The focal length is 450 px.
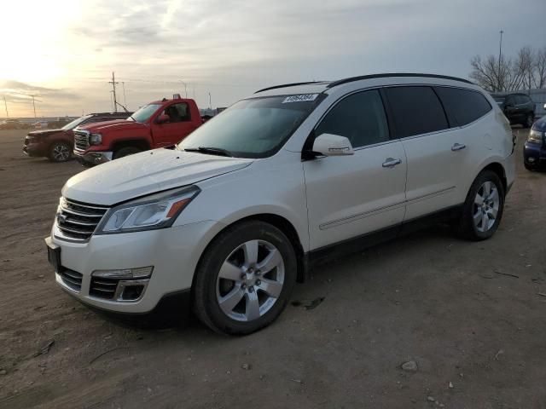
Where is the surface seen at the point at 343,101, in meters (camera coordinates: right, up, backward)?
(0.59, 0.86, -3.78)

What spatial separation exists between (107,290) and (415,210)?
2.80m

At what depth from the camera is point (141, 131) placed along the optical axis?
10.9 metres

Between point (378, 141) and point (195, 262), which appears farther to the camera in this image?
point (378, 141)

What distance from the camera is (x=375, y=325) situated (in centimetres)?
328

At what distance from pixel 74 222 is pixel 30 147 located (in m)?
14.9

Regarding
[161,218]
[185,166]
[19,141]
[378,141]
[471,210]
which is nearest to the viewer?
[161,218]

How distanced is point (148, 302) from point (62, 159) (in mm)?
14941

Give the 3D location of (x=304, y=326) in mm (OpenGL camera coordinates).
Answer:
(234, -895, -3301)

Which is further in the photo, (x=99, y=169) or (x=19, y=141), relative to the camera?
(x=19, y=141)

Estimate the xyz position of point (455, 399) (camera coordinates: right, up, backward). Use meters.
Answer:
(1.00, -1.06, -2.46)

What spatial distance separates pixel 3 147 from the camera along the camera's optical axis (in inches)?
1048

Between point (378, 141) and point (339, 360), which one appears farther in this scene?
point (378, 141)

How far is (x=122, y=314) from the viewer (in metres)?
2.84

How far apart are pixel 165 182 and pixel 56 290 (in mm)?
1856

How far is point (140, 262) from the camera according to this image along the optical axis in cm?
273

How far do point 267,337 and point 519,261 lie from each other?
278 cm

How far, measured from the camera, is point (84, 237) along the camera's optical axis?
294cm

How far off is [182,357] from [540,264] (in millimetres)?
3440

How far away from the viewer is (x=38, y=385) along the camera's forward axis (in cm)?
271

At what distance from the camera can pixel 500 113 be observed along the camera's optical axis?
5250 mm

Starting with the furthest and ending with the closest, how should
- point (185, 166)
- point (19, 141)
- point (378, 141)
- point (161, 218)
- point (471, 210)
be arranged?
point (19, 141), point (471, 210), point (378, 141), point (185, 166), point (161, 218)

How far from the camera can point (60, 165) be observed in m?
15.0
